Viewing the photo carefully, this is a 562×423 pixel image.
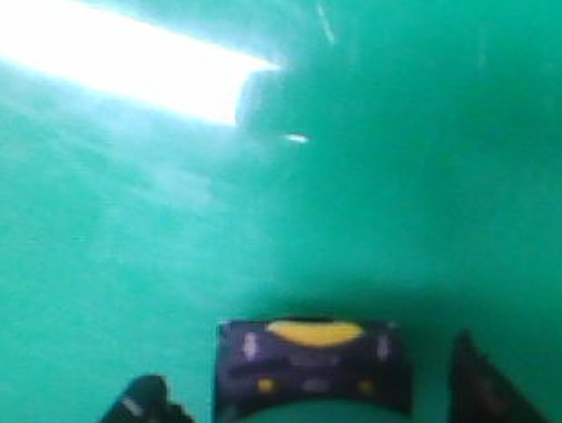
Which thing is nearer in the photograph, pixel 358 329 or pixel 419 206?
pixel 358 329

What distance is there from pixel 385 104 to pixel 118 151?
0.051 meters

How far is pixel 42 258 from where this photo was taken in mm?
172

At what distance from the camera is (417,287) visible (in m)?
0.168

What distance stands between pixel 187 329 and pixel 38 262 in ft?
0.102

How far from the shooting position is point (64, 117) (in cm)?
17.0

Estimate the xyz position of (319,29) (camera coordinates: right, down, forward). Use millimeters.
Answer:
(7, -34, 165)

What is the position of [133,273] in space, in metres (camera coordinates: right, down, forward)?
(-0.028, 0.012, 0.172)

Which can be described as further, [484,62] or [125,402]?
[484,62]

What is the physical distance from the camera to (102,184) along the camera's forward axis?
170 mm

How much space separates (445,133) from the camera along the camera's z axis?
0.165 metres

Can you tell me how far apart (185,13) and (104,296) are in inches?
2.20

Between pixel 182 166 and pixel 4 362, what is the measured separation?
2.03 inches

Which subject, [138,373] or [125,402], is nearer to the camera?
[125,402]

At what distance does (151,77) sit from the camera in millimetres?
168

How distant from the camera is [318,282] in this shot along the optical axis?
17.0cm

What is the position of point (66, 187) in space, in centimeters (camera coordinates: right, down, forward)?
(-4.1, -0.5, 17.1)

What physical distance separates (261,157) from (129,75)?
2.9cm

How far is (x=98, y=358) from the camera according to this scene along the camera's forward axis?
0.174m

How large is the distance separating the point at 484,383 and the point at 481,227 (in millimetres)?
64

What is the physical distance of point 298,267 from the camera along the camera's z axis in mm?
170
